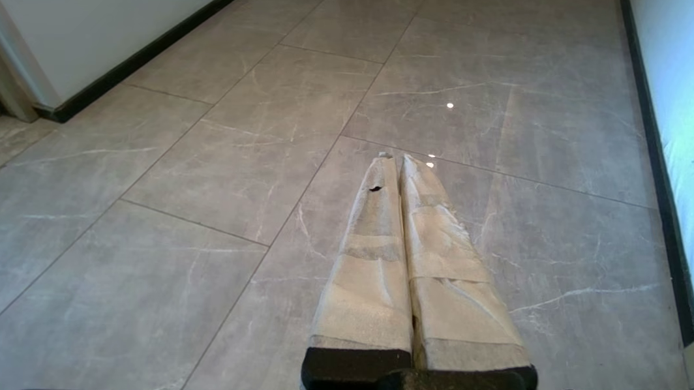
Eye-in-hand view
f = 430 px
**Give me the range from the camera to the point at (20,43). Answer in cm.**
approximately 110.8 centimeters

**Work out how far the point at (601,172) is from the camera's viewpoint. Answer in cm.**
approximately 109.8 centimeters

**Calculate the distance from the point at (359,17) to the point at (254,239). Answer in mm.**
approximately 1193 millimeters

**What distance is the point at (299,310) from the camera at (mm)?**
approximately 840 millimeters

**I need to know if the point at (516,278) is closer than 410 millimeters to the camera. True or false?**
false

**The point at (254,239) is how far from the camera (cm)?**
approximately 96.5 centimeters

